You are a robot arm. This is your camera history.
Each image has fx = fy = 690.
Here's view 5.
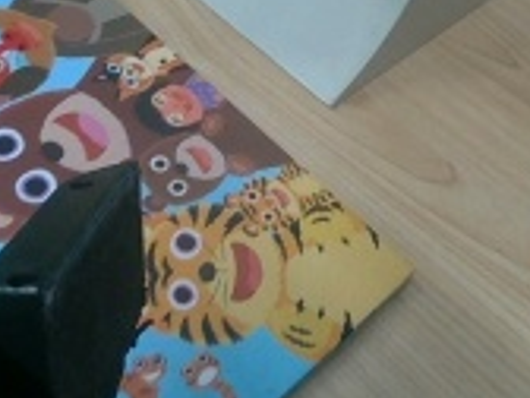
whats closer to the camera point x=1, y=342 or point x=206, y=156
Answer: Should be point x=1, y=342.
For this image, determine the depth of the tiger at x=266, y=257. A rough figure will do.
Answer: The camera is 0.19 m from the tiger at x=266, y=257.
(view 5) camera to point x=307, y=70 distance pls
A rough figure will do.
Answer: Maybe 0.24 m.
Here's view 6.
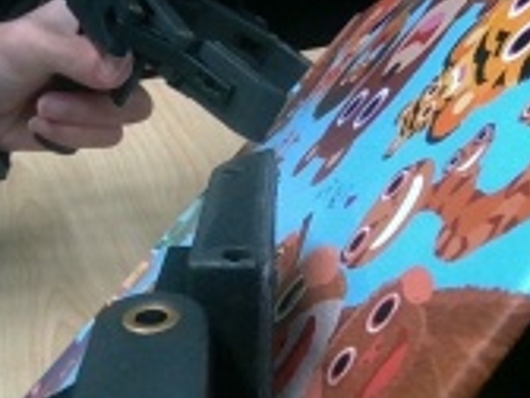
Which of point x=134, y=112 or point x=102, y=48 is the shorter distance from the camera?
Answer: I'd say point x=102, y=48.
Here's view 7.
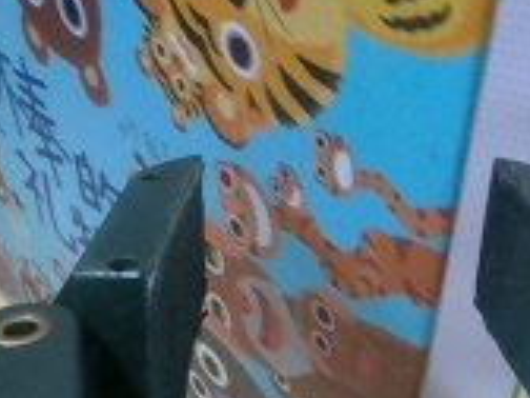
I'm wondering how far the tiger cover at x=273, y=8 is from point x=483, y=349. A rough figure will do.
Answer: 0.17 m or so.
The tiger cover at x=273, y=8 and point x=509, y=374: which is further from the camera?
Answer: Farther: point x=509, y=374
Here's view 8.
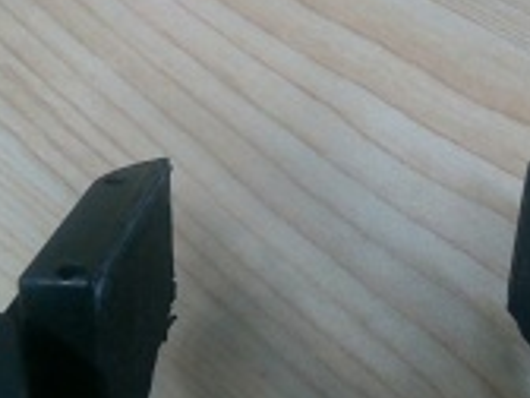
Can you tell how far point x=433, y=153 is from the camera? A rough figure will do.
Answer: Close to 0.13 m.
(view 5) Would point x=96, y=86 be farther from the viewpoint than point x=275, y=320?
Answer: Yes.
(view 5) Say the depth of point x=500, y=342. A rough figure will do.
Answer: Maybe 0.20 m.
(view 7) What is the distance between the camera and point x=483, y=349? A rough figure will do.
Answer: Around 0.23 m.
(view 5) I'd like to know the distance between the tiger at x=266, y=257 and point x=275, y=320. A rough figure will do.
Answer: ~0.02 m
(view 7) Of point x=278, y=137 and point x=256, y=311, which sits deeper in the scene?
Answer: Point x=256, y=311, by depth.
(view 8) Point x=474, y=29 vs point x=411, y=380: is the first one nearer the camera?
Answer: No.
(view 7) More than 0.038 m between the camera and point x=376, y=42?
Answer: Yes.
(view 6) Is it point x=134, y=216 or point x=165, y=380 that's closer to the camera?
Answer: Point x=165, y=380, by the look of it.
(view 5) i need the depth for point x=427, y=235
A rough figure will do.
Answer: Close to 0.21 m.
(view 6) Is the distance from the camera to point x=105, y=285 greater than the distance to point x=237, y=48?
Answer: Yes.
